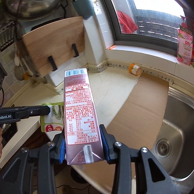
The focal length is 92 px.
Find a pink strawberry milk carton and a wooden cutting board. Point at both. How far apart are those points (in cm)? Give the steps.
Pink strawberry milk carton: pixel (79, 107), depth ≈ 11.1 cm
Wooden cutting board: pixel (55, 49), depth ≈ 34.6 cm
Gap across the image ≈ 27.3 cm
Depth gap = 34.6 - 11.1 = 23.5 cm
Total distance = √(gap across the image² + depth gap²) = √(27.3² + 23.5²) = 36.0 cm
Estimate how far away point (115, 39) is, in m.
0.519
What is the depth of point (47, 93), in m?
0.558
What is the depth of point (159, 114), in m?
0.236
